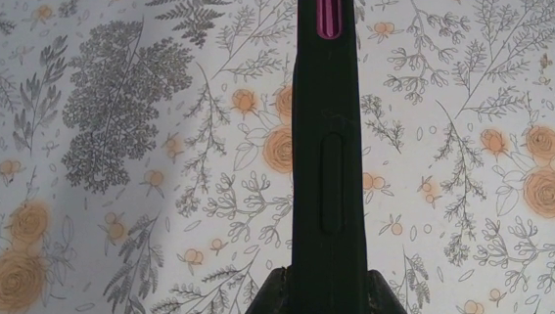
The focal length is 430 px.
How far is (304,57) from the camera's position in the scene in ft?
0.275

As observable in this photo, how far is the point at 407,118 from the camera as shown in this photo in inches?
13.13

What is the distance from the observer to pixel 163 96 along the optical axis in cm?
36.0

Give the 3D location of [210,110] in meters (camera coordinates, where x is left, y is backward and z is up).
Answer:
(0.053, -0.352, 0.039)

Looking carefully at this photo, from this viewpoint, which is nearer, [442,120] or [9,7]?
[442,120]

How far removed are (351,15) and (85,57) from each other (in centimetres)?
34.7

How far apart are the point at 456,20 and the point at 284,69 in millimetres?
159

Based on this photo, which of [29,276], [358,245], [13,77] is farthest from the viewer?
[13,77]

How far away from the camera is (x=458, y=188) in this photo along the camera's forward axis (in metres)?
0.314

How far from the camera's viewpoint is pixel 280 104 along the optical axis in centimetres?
34.8

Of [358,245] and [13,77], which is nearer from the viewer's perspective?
[358,245]

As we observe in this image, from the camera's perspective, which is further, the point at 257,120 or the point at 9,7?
the point at 9,7

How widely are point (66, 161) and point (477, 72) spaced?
0.342 m

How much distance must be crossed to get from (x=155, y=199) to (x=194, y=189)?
0.030 metres

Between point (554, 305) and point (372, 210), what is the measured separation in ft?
0.470

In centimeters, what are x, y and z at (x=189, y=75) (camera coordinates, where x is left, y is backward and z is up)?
(7.3, -36.3, 6.9)

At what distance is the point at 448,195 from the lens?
31.3 centimetres

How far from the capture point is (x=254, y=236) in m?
0.319

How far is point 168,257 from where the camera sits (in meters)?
0.320

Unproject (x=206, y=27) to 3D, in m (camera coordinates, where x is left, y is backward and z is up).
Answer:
(0.062, -0.376, 0.114)

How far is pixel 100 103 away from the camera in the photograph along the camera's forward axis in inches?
14.31

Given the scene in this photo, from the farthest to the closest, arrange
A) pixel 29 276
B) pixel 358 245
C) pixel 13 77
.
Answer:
pixel 13 77 > pixel 29 276 > pixel 358 245

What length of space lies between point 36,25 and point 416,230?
370 mm
